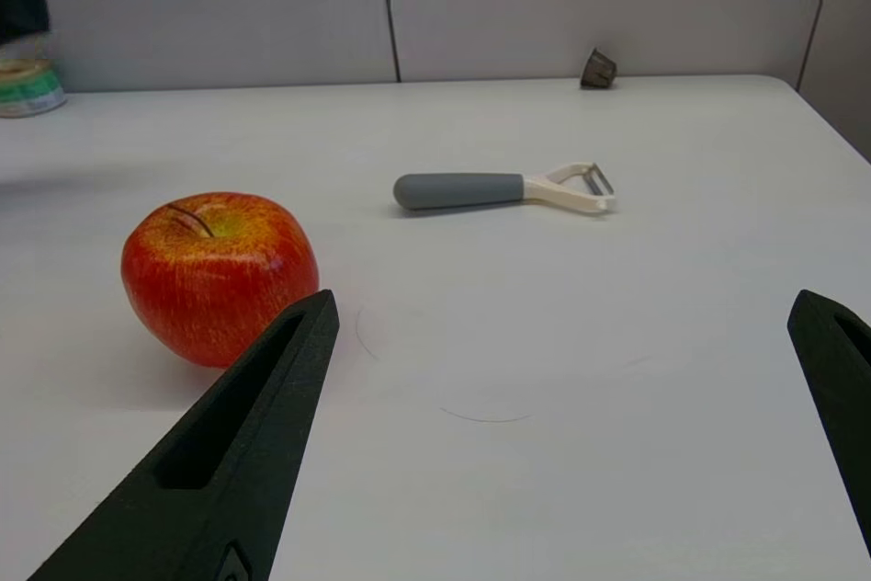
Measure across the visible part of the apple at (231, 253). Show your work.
Actual span ~ 8.6 cm
Opposite edges: (146, 327), (284, 208)
Span in the image = sqrt((284 - 146)**2 + (327 - 208)**2) = 182 px
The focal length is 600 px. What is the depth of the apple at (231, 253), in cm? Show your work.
Depth = focal length * actual span / span in the image = 600 * 8.6 / 182 = 28.4 cm
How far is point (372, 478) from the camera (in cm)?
26.8
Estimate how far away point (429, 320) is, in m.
0.344
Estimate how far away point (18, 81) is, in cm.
59.9
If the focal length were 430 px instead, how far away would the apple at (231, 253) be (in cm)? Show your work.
Depth = focal length * actual span / span in the image = 430 * 8.6 / 182 = 20.3 cm
